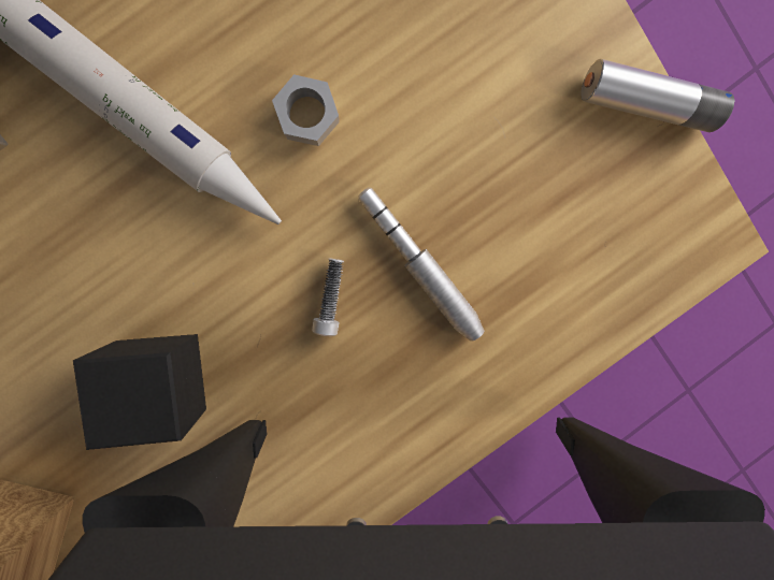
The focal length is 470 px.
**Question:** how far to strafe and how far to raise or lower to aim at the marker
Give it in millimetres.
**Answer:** To point right at the marker, I need to shift 89 millimeters left and 113 millimeters up.

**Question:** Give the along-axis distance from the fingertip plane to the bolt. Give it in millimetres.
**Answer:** The fingertips would draw even with the bolt after a forward move of 6 millimeters.

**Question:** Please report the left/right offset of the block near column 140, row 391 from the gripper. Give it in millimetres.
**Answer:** Measured left/right from the fingertips, the block near column 140, row 391 sits 85 millimeters left.

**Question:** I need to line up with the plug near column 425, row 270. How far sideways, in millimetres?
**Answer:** The horizontal offset in the image from the tool tip to the plug near column 425, row 270 is 4 millimeters right.

